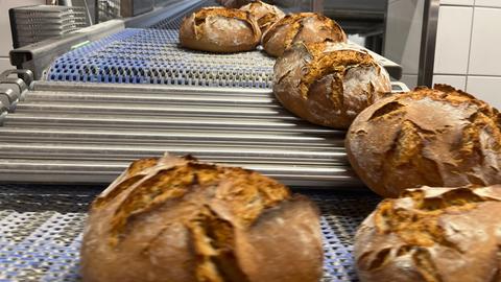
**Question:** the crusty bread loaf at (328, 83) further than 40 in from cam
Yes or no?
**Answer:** Yes.

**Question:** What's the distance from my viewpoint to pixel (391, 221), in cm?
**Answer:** ~120.5 cm.

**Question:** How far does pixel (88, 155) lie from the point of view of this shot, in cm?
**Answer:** ~147.3 cm.

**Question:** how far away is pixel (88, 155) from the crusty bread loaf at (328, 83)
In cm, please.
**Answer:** ~50.3 cm.

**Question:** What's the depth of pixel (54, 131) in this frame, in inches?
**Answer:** ~60.6 in.

